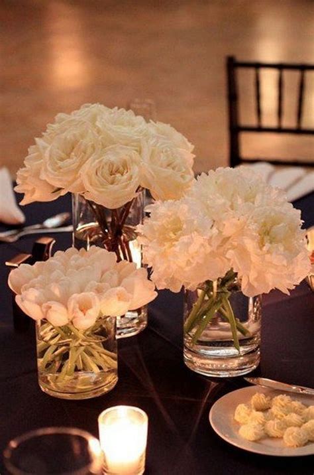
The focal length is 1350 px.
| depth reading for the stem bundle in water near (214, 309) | 179 cm |
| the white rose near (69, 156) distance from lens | 184 cm |
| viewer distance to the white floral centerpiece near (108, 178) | 182 cm |
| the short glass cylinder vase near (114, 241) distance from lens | 193 cm |
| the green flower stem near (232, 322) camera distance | 179 cm |
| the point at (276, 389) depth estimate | 176 cm |
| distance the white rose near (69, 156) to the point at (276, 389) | 42 cm |
